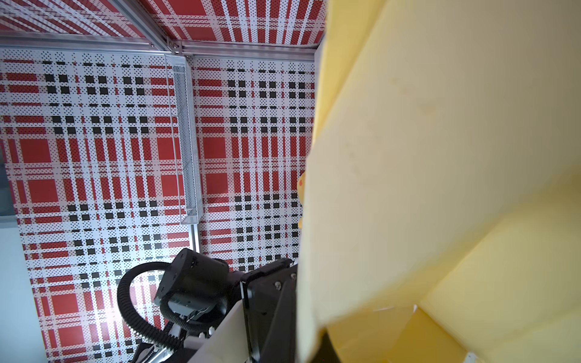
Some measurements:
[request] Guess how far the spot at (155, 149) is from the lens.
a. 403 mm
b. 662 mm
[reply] b
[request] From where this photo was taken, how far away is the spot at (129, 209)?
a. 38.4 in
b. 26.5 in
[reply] b
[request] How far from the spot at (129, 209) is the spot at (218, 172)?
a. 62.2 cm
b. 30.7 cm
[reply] b
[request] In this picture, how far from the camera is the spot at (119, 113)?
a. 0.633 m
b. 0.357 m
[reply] a
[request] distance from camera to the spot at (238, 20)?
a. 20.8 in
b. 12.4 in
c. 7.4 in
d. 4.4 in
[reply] a
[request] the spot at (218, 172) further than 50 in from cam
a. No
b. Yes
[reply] a
